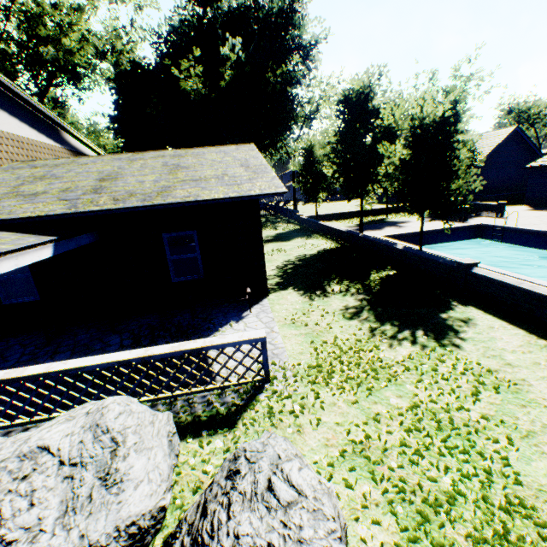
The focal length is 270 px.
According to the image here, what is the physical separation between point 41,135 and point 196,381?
16.6 m

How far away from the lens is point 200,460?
3.88 meters

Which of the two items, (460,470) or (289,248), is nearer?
(460,470)

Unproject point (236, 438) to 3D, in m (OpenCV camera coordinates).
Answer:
(-0.57, 2.51, 4.18)

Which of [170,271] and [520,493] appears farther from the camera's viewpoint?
[170,271]

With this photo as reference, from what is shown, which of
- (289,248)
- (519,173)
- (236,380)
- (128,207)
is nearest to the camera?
(236,380)

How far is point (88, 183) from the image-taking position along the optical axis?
8.60m

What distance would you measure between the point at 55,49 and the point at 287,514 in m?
33.2

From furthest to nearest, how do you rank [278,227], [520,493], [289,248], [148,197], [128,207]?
[278,227]
[289,248]
[148,197]
[128,207]
[520,493]

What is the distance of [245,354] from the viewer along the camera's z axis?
513 cm

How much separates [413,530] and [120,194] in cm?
880

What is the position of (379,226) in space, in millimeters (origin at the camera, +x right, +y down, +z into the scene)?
(8383, -3670, 21547)

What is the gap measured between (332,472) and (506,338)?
16.7 feet

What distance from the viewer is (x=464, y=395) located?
4527mm

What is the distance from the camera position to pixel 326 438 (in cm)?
402

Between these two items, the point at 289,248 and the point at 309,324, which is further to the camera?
the point at 289,248

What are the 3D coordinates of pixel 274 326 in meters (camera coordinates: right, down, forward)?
(0.03, 1.45, 7.45)

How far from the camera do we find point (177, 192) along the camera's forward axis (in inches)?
292

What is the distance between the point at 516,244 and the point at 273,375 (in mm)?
18922

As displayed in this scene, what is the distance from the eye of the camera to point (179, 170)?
952 centimetres

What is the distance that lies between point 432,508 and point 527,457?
156 cm

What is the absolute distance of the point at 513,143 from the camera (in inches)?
1208

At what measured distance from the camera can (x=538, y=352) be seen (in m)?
5.43
